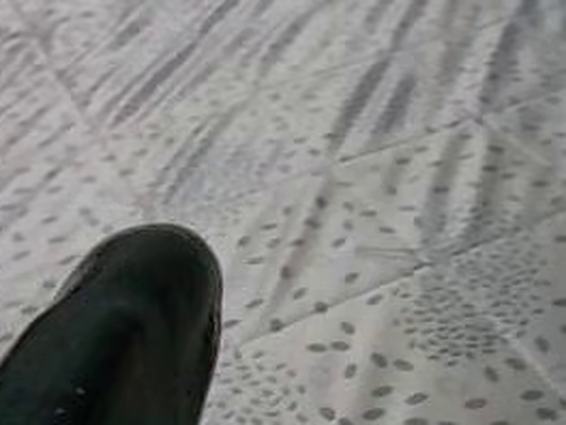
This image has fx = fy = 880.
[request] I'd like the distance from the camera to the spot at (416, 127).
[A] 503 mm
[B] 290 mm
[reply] A
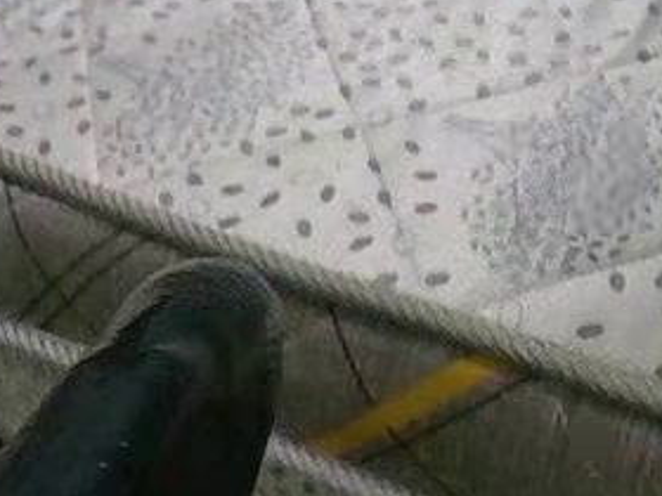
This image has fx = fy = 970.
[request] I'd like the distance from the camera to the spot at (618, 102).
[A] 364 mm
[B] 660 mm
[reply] A
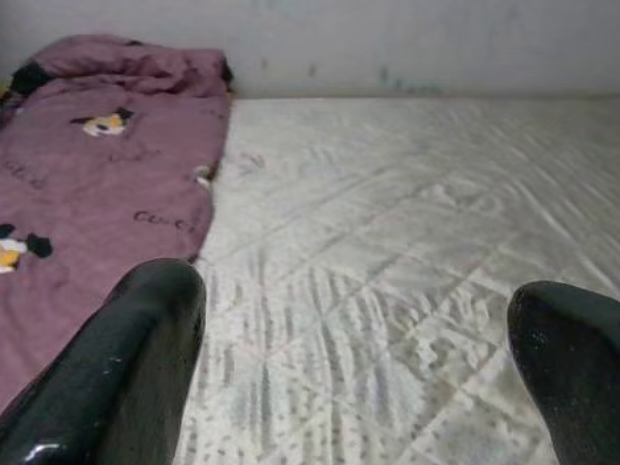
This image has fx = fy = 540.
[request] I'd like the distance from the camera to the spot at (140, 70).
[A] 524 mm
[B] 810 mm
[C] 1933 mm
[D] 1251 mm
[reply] D
